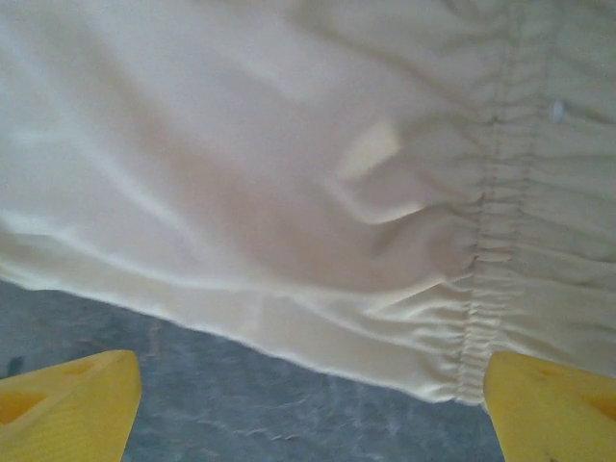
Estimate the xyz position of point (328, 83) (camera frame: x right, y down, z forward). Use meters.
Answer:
(0.006, -0.050, 0.130)

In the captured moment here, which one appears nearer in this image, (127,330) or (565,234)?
(565,234)

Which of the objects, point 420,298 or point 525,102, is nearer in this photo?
point 525,102

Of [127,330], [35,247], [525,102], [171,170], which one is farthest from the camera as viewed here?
[127,330]

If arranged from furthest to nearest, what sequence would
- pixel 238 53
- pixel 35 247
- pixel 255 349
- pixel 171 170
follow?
pixel 35 247
pixel 255 349
pixel 171 170
pixel 238 53

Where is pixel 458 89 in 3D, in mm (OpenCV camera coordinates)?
(48, -45, 122)

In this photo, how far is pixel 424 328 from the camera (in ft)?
0.483

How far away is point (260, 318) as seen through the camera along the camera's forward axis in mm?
184

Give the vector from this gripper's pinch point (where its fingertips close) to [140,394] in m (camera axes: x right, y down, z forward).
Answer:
(-0.045, 0.008, 0.003)

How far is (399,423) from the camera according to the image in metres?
0.165

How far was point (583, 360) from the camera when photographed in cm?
12.4

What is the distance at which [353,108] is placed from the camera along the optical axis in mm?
131

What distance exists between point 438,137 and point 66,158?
0.167 metres

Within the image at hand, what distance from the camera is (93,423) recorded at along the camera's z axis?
0.076 m

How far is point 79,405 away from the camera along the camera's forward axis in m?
0.071

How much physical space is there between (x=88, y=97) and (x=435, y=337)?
17.5cm

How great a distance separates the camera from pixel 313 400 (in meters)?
0.186

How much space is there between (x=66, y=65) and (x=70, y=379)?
13.8 centimetres

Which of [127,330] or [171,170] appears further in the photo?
[127,330]

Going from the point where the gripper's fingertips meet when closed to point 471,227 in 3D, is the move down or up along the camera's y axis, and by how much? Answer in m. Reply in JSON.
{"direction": "up", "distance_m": 0.035}

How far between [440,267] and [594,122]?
6.4 centimetres

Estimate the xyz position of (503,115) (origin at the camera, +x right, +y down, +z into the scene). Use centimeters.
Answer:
(6.1, -3.6, 11.8)

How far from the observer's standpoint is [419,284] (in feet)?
0.458

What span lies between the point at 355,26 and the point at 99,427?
13.0 cm

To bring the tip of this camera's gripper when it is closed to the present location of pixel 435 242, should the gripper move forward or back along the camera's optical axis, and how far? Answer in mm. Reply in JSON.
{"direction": "forward", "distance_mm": 42}

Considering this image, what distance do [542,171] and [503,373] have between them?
2.59 inches

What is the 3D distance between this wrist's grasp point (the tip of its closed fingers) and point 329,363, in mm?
84
